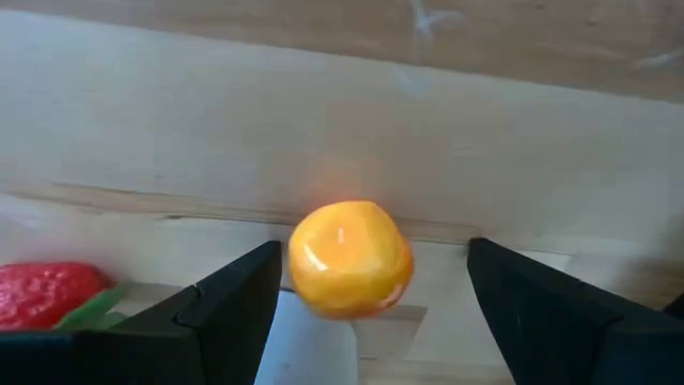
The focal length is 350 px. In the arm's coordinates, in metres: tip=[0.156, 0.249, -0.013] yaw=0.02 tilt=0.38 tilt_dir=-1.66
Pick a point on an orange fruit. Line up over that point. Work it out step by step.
Orange fruit: pixel (350, 258)
Spot straight below the gripper: (381, 243)
Error right in the picture ≈ -0.010 m
Error up in the picture ≈ 0.023 m (measured parallel to the ground, though from here the point appears below the landing spot)
Picture right, in the arm's axes = (cos(yaw), sin(yaw)) = (cos(0.02), sin(0.02)) = (1.000, 0.020)
Picture up, in the arm's axes = (-sin(yaw), cos(yaw)) = (-0.020, 1.000)
Move = error right × picture right + error up × picture up = -0.010 × (1.000, 0.020) + 0.023 × (-0.020, 1.000) = (-0.010, 0.023) m
Goal = tip + move = (0.156, 0.249) + (-0.010, 0.023) = (0.146, 0.272) m
Distance to move = √((-0.010)² + 0.023²) = 0.025 m
Lined up before the move (within 0.02 m)? 0.025 ≥ 0.02, so no
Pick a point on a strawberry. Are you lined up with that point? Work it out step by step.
Strawberry: pixel (45, 293)
Spot straight below the gripper: (381, 243)
Error right in the picture ≈ -0.098 m
Error up in the picture ≈ -0.001 m
Picture right, in the arm's axes = (cos(yaw), sin(yaw)) = (cos(0.02), sin(0.02)) = (1.000, 0.020)
Picture up, in the arm's axes = (-sin(yaw), cos(yaw)) = (-0.020, 1.000)
Move = error right × picture right + error up × picture up = -0.098 × (1.000, 0.020) + (-0.001) × (-0.020, 1.000) = (-0.098, -0.003) m
Goal = tip + move = (0.156, 0.249) + (-0.098, -0.003) = (0.058, 0.246) m
Distance to move = √((-0.098)² + (-0.003)²) = 0.098 m
Lined up (within 0.02 m)? 0.098 ≥ 0.02, so no
